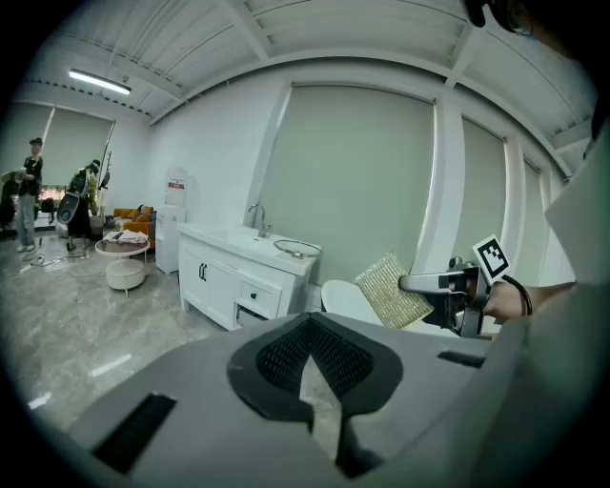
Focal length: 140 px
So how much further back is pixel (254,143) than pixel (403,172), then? about 0.5 ft
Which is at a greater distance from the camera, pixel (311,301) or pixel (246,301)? pixel (311,301)
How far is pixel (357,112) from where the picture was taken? about 3.6 ft
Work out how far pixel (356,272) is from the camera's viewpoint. about 4.0 ft
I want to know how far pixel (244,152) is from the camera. about 4.1 ft
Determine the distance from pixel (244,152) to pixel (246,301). about 4.5 ft
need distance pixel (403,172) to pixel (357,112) about 2.5 ft
